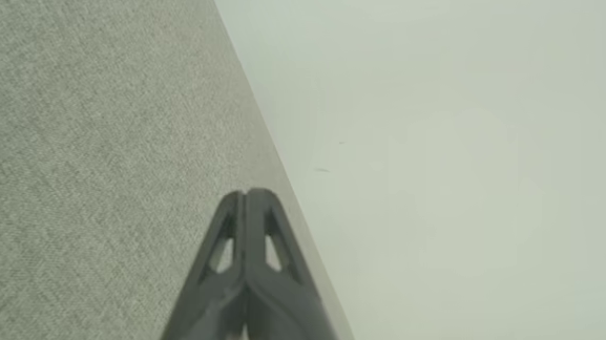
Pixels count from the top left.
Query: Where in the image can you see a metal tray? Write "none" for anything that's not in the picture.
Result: none
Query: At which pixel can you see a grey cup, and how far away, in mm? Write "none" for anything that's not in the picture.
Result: none
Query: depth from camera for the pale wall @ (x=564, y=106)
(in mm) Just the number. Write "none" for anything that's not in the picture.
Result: 639
